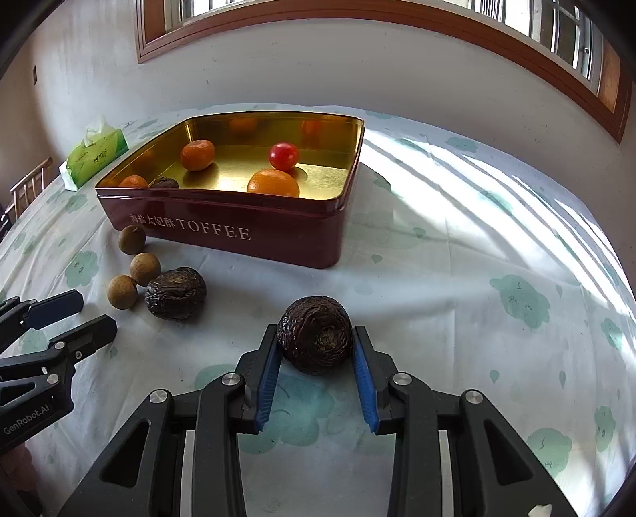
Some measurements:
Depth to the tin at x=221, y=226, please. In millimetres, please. It's about 150 millimetres away.
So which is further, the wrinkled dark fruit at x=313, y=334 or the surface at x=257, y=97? It's the surface at x=257, y=97.
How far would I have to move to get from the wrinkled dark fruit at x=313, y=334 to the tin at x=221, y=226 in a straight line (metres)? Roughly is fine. It's about 0.09 metres.
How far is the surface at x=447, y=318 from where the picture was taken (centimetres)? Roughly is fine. It's about 13 centimetres away.
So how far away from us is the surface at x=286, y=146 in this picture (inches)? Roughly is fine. 9 inches.
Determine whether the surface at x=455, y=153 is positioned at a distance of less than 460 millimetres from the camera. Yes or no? yes
